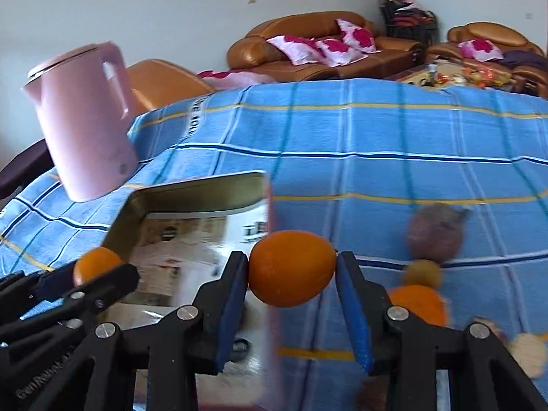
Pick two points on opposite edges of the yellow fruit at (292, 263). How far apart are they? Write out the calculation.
True size ~ 3.3 cm
Edge pixels: (292, 230), (292, 306)
Size in pixels = 306 - 230 = 76 px
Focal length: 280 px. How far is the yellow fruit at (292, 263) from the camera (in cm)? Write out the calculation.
Distance = focal length * true size / size in pixels = 280 * 3.3 / 76 = 12.2 cm
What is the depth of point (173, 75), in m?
1.080
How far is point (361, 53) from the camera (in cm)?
250.1
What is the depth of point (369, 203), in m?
0.266
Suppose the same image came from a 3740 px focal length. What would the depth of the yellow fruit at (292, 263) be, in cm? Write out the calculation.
Distance = focal length * true size / size in pixels = 3740 * 3.3 / 76 = 162.4 cm
